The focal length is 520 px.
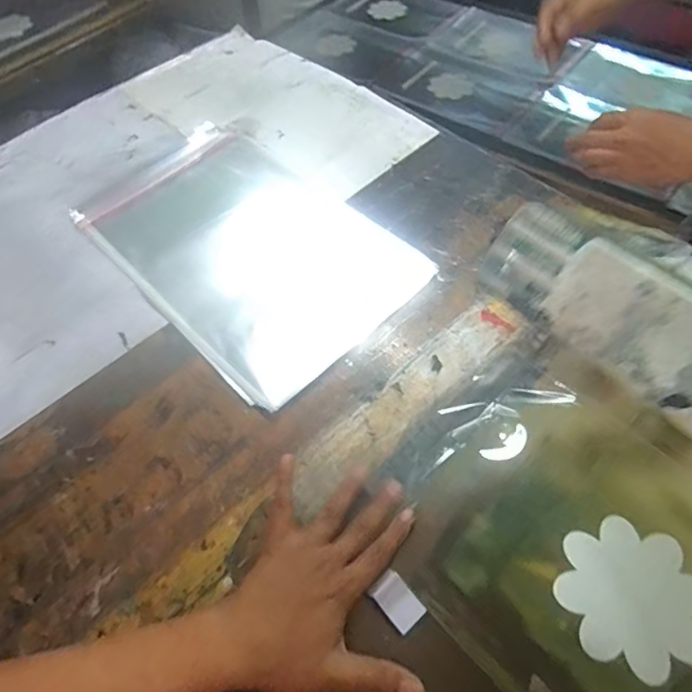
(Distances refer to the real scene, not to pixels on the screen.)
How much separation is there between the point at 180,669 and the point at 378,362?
314mm

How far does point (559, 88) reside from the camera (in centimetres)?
132.2

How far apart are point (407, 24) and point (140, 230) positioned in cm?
130.8

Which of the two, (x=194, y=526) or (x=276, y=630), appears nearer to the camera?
(x=276, y=630)

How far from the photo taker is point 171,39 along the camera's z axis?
1418 millimetres

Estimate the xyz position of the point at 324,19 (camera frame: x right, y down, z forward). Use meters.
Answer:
(-0.068, -1.003, 1.586)

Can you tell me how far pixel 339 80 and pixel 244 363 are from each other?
51.1 centimetres

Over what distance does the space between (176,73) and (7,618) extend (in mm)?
802

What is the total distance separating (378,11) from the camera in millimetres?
1619

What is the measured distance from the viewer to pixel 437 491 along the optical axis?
461 millimetres

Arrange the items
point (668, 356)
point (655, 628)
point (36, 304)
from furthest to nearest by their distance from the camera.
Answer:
point (36, 304) > point (655, 628) > point (668, 356)

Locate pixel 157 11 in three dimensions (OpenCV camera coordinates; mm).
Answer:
(-490, -869, 1342)

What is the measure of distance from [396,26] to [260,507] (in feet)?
5.186

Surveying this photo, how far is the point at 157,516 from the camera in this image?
1.547 ft

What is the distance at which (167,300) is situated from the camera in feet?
1.962

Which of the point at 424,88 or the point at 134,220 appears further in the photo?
the point at 424,88

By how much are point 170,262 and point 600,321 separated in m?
0.548

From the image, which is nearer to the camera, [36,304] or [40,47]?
[36,304]

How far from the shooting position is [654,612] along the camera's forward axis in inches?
15.77

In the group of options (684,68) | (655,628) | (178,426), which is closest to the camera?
(655,628)

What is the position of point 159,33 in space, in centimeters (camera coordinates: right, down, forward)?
(-50.2, -83.9, 138.5)

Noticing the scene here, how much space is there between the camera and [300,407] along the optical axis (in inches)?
20.30

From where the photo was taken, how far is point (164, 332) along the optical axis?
58.3 cm
